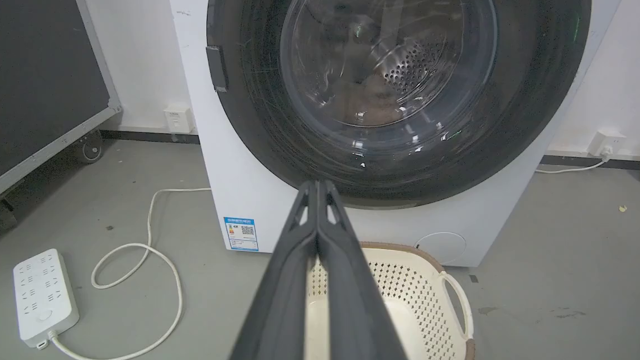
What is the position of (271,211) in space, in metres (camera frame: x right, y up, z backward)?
(-0.103, -0.067, -0.580)

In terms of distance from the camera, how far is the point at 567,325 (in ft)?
1.85

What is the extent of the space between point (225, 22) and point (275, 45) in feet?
0.24

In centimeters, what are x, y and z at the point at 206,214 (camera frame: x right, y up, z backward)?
(-33.5, -10.1, -80.9)

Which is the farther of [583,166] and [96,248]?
[583,166]

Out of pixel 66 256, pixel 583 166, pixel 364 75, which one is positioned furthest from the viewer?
pixel 583 166

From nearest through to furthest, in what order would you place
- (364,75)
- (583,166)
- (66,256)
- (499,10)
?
(499,10) < (364,75) < (66,256) < (583,166)

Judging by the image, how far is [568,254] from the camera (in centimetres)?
71.5

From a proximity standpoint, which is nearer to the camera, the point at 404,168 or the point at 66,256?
the point at 404,168

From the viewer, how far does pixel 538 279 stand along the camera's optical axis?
2.157 ft

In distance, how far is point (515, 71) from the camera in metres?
0.35

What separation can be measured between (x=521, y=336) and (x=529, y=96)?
0.50m

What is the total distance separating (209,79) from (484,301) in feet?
2.37

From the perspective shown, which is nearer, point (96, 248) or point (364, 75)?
point (364, 75)

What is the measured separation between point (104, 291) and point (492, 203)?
33.71 inches

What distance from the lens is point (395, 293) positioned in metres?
0.59

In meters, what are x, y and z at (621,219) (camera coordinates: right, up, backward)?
(0.968, -0.126, -0.821)

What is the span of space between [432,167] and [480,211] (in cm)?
19.3

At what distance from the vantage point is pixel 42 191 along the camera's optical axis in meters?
0.89

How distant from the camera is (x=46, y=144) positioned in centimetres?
78.0

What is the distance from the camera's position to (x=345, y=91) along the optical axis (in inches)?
18.03

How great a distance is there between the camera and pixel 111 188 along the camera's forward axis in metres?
0.91

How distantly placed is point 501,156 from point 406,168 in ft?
0.46
